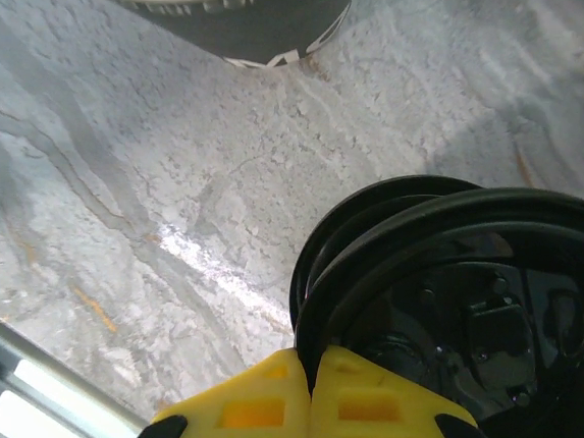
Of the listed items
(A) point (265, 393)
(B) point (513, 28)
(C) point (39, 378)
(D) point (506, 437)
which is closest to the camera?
(A) point (265, 393)

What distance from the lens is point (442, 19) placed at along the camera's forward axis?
0.14m

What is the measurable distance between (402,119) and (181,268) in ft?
0.35

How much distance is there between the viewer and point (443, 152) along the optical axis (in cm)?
15.0

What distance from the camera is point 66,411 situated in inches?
7.24

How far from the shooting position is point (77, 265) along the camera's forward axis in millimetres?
174

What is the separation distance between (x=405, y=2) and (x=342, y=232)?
0.09m

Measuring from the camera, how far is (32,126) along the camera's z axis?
16.7 centimetres

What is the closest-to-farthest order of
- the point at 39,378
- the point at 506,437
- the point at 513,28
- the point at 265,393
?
the point at 265,393 < the point at 506,437 < the point at 513,28 < the point at 39,378

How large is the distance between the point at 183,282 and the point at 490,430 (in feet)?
0.40

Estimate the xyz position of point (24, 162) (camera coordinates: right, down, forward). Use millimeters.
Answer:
(-112, -24, 170)

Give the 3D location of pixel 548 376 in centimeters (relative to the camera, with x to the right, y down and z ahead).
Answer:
(6.5, 4.0, 9.7)

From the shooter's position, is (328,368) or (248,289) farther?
(248,289)

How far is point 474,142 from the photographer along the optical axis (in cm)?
14.8

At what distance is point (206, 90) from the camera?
15.7 centimetres

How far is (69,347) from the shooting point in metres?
0.18

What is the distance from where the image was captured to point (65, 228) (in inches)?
6.77

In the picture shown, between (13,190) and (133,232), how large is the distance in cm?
5.5

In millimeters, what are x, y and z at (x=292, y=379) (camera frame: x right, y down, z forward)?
(0, 31, 76)

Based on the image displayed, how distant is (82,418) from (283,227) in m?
0.13

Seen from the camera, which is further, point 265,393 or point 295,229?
point 295,229

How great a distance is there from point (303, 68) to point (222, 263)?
0.08 m

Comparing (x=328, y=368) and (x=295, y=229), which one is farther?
(x=295, y=229)
